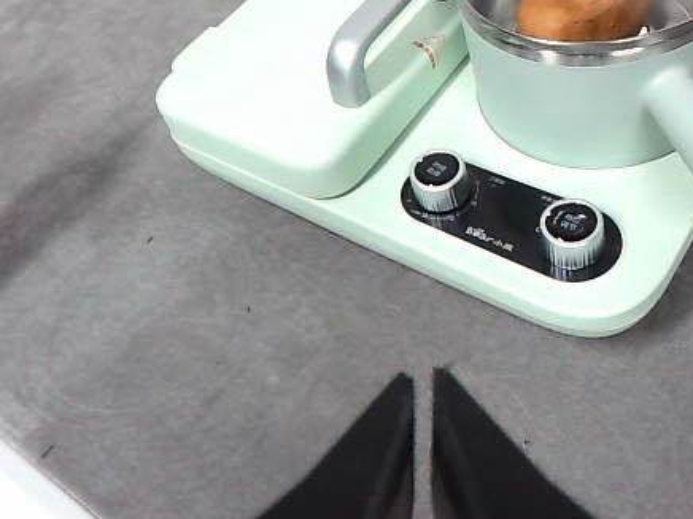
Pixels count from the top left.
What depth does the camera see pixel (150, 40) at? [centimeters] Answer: 69.3 centimetres.
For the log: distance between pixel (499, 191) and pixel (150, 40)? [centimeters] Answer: 42.8 centimetres.
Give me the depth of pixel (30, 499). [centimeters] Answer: 44.8 centimetres.
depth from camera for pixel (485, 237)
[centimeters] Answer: 39.5 centimetres.
